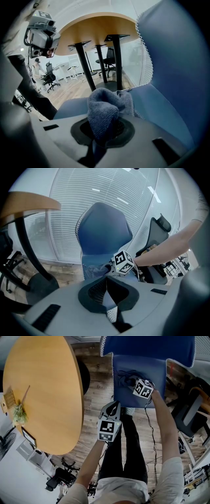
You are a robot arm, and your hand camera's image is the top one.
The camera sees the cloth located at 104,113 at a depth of 6.9 cm.
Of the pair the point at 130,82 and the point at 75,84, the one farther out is the point at 75,84.
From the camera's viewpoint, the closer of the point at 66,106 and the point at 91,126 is the point at 91,126.
